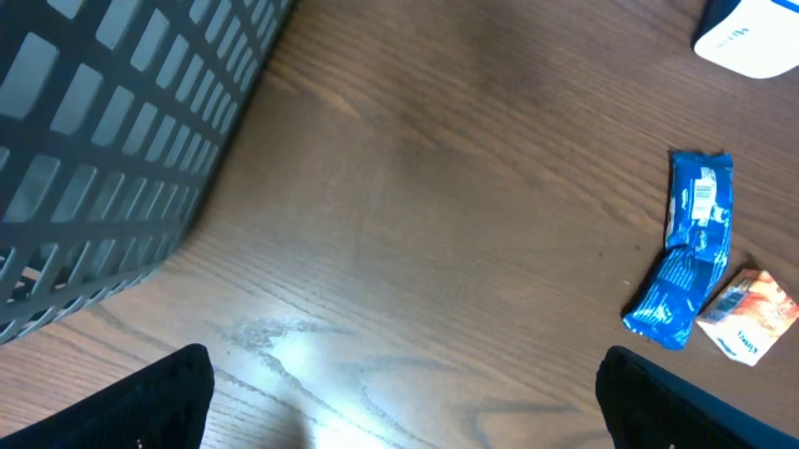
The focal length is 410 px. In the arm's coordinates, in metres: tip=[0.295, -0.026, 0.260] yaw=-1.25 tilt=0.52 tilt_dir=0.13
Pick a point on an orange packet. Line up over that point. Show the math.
Orange packet: at (750, 313)
Spot straight below the gripper: (367, 277)
Offset right in the image ≈ 0.346 m
Offset up in the image ≈ -0.030 m
Image right, in the arm's axes = (cos(yaw), sin(yaw)) = (cos(-1.25), sin(-1.25)) = (0.315, -0.949)
Image up, in the arm's axes = (-sin(yaw), cos(yaw)) = (0.949, 0.315)
Move = offset right × image right + offset up × image up = 0.346 × (0.315, -0.949) + (-0.030) × (0.949, 0.315) = (0.081, -0.338) m
Goal = tip + move = (0.295, -0.026) + (0.081, -0.338) = (0.376, -0.364) m
Length of the move = √(0.081² + (-0.338)²) = 0.348 m
Lined up before moving (within 0.02 m)? 0.348 ≥ 0.02, so no
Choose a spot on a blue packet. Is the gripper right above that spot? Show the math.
Blue packet: at (692, 267)
Spot straight below the gripper: (367, 277)
Offset right in the image ≈ 0.295 m
Offset up in the image ≈ 0.012 m
Image right, in the arm's axes = (cos(yaw), sin(yaw)) = (cos(-1.25), sin(-1.25)) = (0.315, -0.949)
Image up, in the arm's axes = (-sin(yaw), cos(yaw)) = (0.949, 0.315)
Move = offset right × image right + offset up × image up = 0.295 × (0.315, -0.949) + 0.012 × (0.949, 0.315) = (0.104, -0.276) m
Goal = tip + move = (0.295, -0.026) + (0.104, -0.276) = (0.399, -0.302) m
Length of the move = √(0.104² + (-0.276)²) = 0.295 m
Lined up (within 0.02 m)? 0.295 ≥ 0.02, so no
